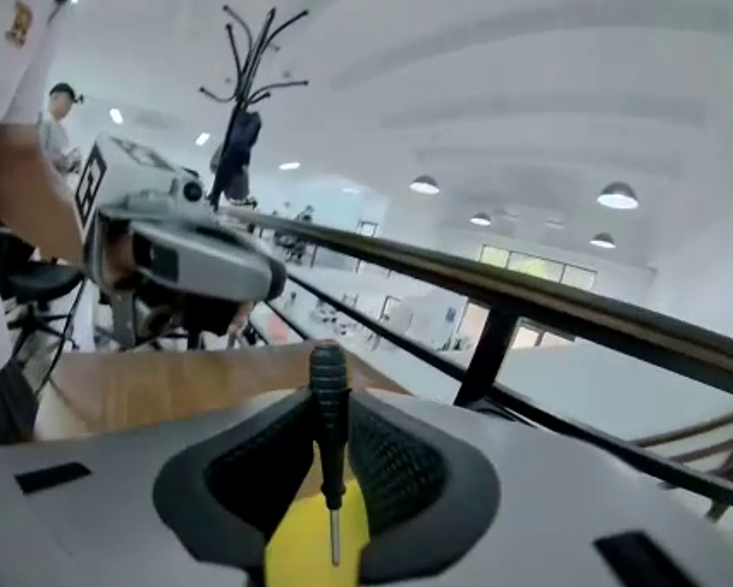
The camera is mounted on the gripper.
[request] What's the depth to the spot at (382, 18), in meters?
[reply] 2.41
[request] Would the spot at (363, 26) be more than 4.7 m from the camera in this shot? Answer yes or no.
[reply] No.
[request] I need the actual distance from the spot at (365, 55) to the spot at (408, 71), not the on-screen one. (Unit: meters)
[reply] 0.77
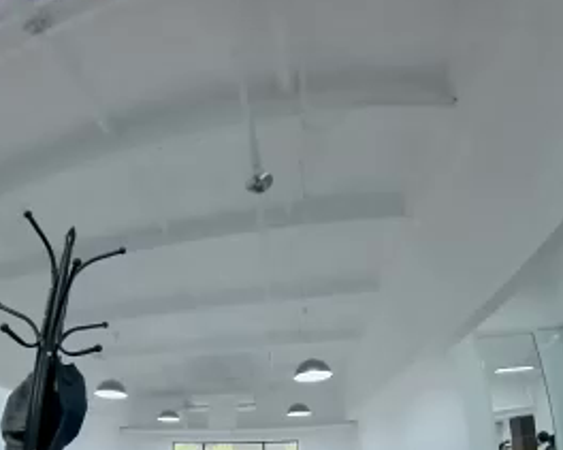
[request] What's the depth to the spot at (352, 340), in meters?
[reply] 6.63
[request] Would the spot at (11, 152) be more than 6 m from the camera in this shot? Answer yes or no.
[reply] No.
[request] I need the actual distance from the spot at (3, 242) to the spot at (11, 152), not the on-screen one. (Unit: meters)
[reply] 1.61
